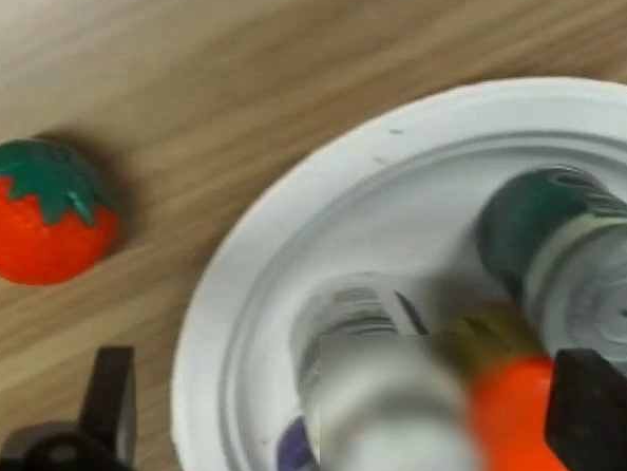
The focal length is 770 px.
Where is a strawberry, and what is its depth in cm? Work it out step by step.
Location: (42, 218)
Edges: (1, 145), (73, 276)
Size in pixels = √((73 - 1)² + (276 - 145)²) = 149 px
Physical size ≈ 4.4 cm
Distance = focal length · physical size / size in pixels = 770 · 4.4 / 149 = 22.7 cm
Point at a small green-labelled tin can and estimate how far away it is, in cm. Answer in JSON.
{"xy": [610, 281], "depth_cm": 19.5}
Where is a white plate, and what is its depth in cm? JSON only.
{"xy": [371, 209], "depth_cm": 25.7}
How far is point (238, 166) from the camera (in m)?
0.256
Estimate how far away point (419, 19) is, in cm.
23.8
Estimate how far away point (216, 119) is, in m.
0.250
